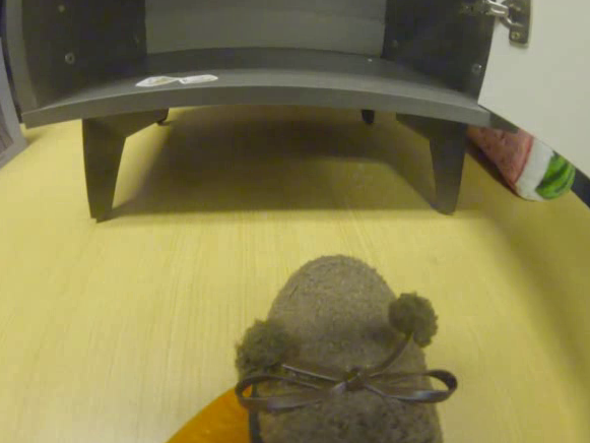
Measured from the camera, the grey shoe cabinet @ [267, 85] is 19.6 centimetres away.
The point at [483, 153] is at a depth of 45.6 centimetres.
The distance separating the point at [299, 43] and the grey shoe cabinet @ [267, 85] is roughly 30.3 centimetres.
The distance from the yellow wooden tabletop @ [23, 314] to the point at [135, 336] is 9.6 centimetres.
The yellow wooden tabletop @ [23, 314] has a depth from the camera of 16.7 centimetres.
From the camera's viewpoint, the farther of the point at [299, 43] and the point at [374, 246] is the point at [299, 43].
